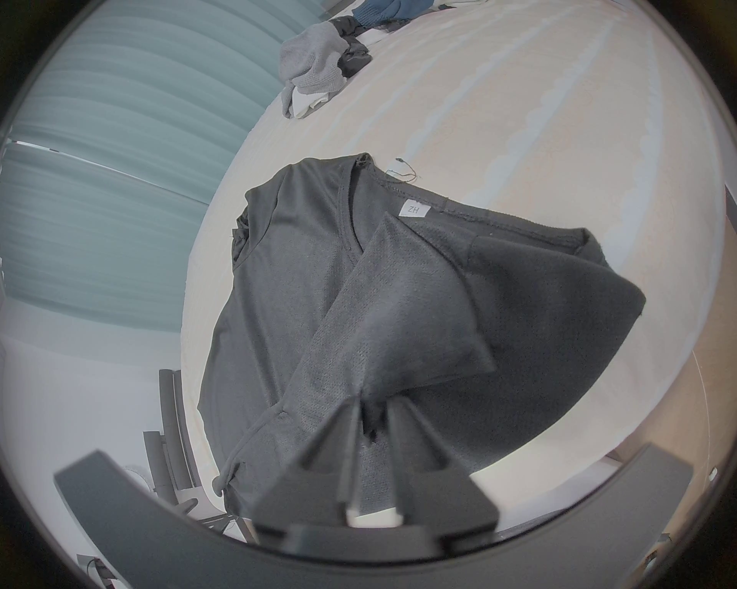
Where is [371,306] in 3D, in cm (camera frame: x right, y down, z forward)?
(0.2, 0.7, 11.6)

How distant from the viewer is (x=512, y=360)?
77 millimetres

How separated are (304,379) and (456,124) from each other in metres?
0.222

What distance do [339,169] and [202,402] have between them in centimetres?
55.0

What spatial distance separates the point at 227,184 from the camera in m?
0.695

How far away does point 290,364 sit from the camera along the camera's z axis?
16.4 centimetres

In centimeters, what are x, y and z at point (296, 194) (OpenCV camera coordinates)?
(-8.0, -11.3, 20.1)

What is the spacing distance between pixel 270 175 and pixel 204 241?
26.46 inches

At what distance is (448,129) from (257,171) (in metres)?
0.437

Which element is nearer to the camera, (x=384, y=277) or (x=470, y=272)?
(x=470, y=272)

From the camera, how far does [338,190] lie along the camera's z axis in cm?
16.0

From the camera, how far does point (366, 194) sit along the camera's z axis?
0.484 ft

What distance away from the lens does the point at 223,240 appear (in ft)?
1.409

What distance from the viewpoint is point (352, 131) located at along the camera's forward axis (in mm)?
184

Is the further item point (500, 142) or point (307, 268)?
point (307, 268)

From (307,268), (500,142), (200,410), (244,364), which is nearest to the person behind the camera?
(500,142)

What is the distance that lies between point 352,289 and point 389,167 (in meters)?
0.106

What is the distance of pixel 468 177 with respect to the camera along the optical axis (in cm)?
10.6

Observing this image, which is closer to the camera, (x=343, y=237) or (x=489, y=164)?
(x=489, y=164)

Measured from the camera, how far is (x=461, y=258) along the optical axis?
0.096 m

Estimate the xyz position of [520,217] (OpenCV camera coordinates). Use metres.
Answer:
(0.081, -0.041, 0.085)

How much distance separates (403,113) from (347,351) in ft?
0.702

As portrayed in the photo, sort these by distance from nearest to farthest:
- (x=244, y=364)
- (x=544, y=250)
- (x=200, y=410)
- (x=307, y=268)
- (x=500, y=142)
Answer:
1. (x=544, y=250)
2. (x=500, y=142)
3. (x=307, y=268)
4. (x=244, y=364)
5. (x=200, y=410)
